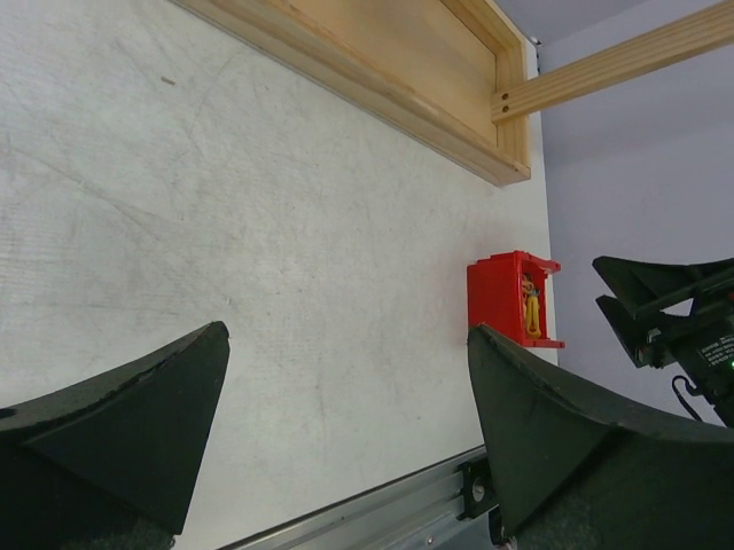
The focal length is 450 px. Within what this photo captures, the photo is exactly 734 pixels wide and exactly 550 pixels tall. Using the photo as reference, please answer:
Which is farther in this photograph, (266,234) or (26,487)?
(266,234)

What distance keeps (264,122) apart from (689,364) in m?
0.439

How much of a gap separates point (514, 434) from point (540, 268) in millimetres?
567

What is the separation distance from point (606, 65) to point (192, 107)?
521mm

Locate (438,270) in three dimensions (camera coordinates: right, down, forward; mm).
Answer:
(92, -11, 560)

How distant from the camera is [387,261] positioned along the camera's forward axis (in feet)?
1.607

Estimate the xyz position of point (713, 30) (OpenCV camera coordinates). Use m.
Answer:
(0.388, -0.278, 0.496)

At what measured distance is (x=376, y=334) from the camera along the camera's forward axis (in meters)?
0.469

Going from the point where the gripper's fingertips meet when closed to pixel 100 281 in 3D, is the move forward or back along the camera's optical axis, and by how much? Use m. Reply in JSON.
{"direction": "forward", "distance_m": 0.136}

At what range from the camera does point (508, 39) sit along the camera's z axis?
0.684 m

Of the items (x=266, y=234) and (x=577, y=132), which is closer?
(x=266, y=234)

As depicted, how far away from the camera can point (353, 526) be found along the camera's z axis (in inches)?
16.59

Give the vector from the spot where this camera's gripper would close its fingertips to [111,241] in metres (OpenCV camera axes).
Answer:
(-0.160, -0.043, 0.143)

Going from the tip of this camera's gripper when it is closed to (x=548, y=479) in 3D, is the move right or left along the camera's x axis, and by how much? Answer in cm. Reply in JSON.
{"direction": "right", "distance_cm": 4.0}

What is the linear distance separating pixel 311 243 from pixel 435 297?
0.197 m

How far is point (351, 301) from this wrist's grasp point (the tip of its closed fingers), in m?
0.297

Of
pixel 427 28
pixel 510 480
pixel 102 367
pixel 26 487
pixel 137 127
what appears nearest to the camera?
pixel 26 487

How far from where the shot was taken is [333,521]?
0.405 m

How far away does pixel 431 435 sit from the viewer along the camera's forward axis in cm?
52.0

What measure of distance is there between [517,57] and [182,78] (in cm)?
55.0

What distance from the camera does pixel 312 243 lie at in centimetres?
41.7

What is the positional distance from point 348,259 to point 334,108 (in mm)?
153

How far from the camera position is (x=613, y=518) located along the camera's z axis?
6.5cm

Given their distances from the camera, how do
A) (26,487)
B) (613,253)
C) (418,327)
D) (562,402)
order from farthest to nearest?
(613,253) > (418,327) > (562,402) > (26,487)

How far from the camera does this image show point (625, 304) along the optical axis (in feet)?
1.395

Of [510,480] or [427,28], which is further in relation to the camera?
[427,28]

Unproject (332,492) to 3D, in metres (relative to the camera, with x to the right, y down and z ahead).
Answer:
(-0.029, 0.192, 0.406)
